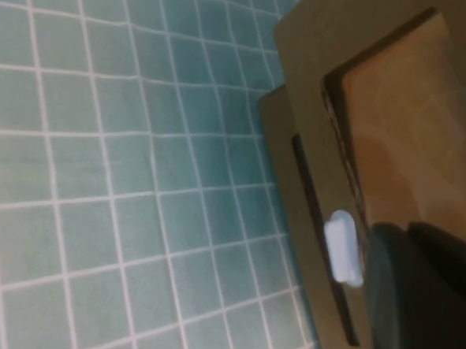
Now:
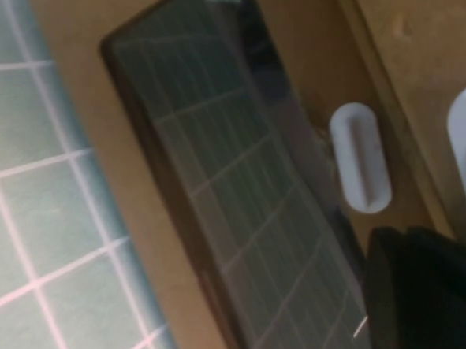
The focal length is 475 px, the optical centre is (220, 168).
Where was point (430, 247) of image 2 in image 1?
on the gripper
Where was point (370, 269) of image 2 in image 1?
on the gripper
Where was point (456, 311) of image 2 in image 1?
on the gripper
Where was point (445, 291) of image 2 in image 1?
on the gripper
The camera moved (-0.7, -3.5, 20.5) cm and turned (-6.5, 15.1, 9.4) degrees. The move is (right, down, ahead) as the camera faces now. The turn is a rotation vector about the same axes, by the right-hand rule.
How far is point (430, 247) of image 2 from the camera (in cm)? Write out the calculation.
Same point in image 1: it moves with the camera, so can't triangulate
Depth ~ 10.0 cm
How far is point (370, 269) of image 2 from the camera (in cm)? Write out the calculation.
Same point in image 1: it moves with the camera, so can't triangulate
Depth ~ 11.2 cm
